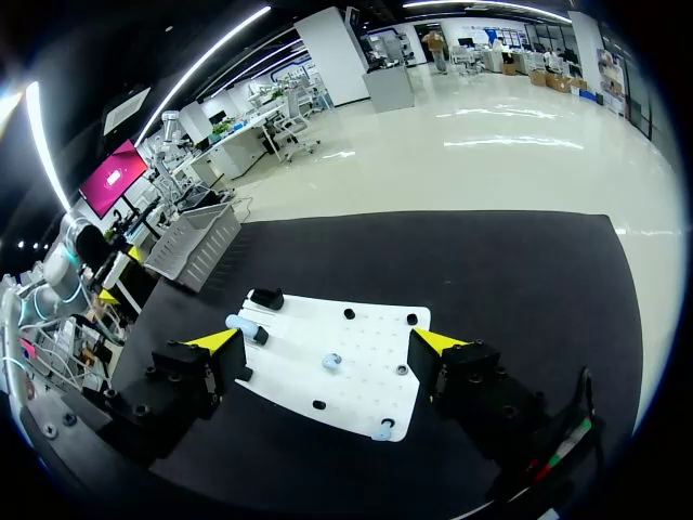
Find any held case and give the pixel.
held case not visible
Locate the board and estimate the distance from the camera (meters).
[357, 379], 0.23 m
What depth would a depth sensor at the camera report for the box at pixel [201, 244]? (in meters)
0.47
How far away does pixel [315, 63] sit from the point where this was shot? (in meters)
3.60
